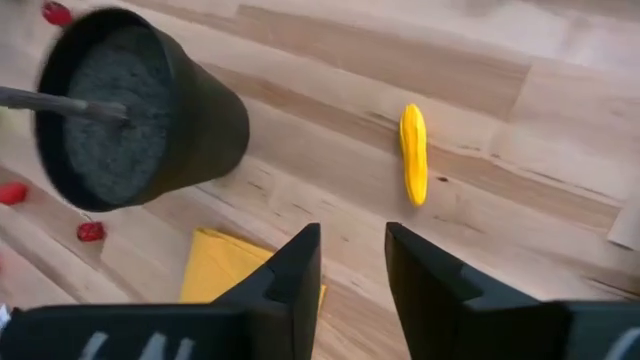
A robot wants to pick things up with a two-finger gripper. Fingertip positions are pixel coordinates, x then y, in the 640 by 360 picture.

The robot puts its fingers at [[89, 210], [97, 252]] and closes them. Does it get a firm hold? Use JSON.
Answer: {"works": true}

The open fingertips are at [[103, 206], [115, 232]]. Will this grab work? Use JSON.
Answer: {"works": false, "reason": "misses"}

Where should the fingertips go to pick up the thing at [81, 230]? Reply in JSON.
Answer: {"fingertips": [[90, 217], [101, 244]]}

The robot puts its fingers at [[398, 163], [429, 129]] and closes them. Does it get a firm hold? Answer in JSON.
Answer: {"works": false, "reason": "slips"}

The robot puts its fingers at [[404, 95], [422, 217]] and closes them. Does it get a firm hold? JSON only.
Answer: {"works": true}

